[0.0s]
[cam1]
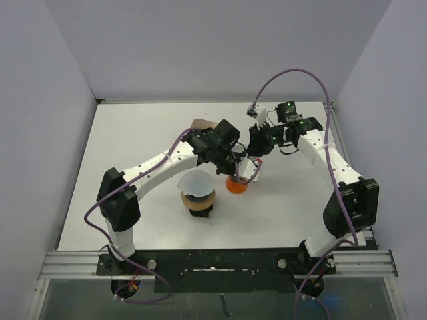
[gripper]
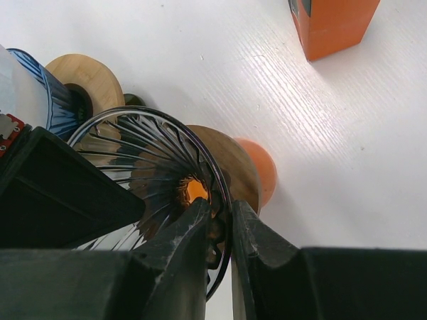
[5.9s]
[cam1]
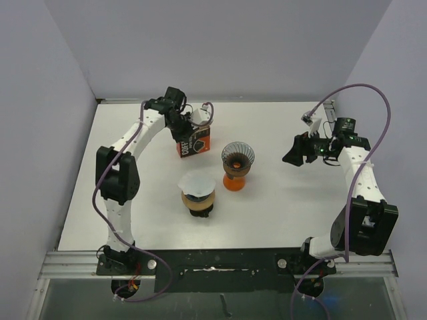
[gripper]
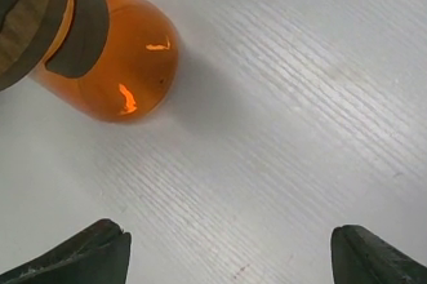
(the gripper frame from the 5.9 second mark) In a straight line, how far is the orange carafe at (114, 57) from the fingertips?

17.9 cm

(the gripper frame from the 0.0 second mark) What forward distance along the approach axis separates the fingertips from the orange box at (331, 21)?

14.8 cm

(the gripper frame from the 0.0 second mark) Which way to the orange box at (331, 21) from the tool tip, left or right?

right

